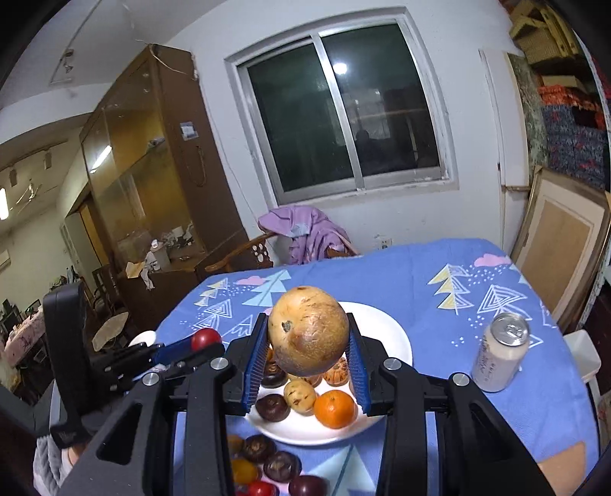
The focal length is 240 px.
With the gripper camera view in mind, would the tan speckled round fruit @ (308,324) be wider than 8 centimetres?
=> no
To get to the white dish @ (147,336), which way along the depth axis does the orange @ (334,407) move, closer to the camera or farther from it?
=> farther
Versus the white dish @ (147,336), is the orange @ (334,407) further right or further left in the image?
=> right
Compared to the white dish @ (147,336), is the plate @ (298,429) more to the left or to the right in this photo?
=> right
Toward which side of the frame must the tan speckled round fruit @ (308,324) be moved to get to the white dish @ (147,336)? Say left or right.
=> left
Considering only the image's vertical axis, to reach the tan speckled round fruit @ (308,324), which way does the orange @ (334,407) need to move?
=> up
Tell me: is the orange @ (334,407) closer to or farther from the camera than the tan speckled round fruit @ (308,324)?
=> farther
